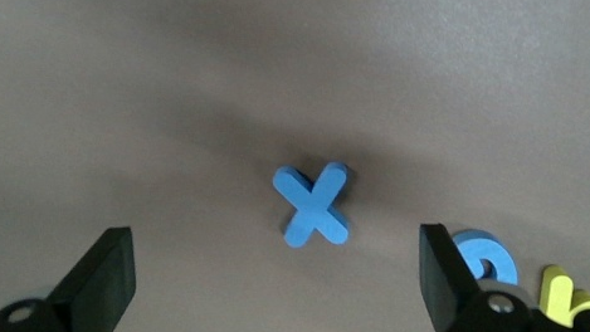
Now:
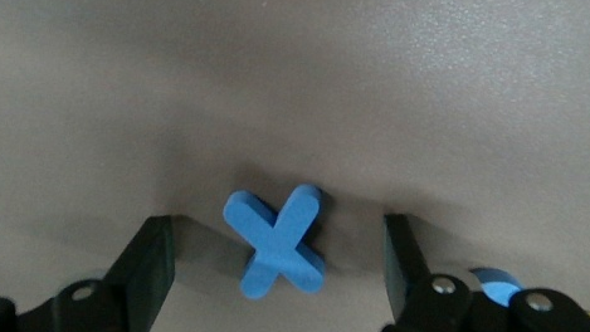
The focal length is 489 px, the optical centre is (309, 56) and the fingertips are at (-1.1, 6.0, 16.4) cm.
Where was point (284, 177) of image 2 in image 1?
[316, 150]
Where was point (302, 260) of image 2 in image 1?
[332, 219]
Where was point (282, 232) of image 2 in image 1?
[317, 197]
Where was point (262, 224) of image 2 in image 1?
[302, 190]
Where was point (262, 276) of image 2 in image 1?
[301, 230]
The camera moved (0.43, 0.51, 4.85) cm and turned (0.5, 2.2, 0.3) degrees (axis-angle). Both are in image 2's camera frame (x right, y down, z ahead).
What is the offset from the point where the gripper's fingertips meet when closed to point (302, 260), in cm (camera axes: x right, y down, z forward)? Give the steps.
Match in image 1: (332, 219)
Lens distortion: small
Corrected for the turn = (332, 219) rotated by (-0.5, -2.2, -0.3) degrees = (314, 223)
Parallax in y = 223 - 260 = -37 px
Pixels from centre = 223 - 56 = 167 px
Depth = (focal length * move down - pixels from centre * move ahead) / parallax = (489 * 0.51 - 167 * 4.85) / (-37) = (249.39 - 809.95) / (-37) = -560.56 / (-37) = 15.2 cm
Right of the camera = (x - centre x) * depth / focal length = (302 - 309) * 15.2 / 489 = -0.2 cm
Down from the camera = (y - centre y) * depth / focal length = (260 - 56) * 15.2 / 489 = 6.3 cm
Offset = (right, down, depth) - fingertips = (-0.2, 6.3, 15.2) - (-1.1, 6.0, 16.4) = (0.9, 0.3, -1.2) cm
Between the fingers? yes
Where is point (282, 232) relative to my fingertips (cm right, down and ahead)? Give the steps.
Match in image 1: (317, 197)
Lens distortion: small
Corrected for the turn = (317, 197) rotated by (-0.5, -2.2, -0.3) degrees = (299, 202)
Parallax in y = 202 - 232 = -30 px
Pixels from centre = 202 - 56 = 146 px
Depth = (focal length * move down - pixels from centre * move ahead) / parallax = (489 * 0.51 - 146 * 4.85) / (-30) = (249.39 - 708.1) / (-30) = -458.71 / (-30) = 15.3 cm
Right of the camera = (x - centre x) * depth / focal length = (282 - 309) * 15.3 / 489 = -0.8 cm
Down from the camera = (y - centre y) * depth / focal length = (232 - 56) * 15.3 / 489 = 5.5 cm
Offset = (right, down, depth) - fingertips = (-0.8, 5.5, 15.3) - (-1.1, 6.0, 16.4) = (0.3, -0.5, -1.1) cm
Between the fingers? yes
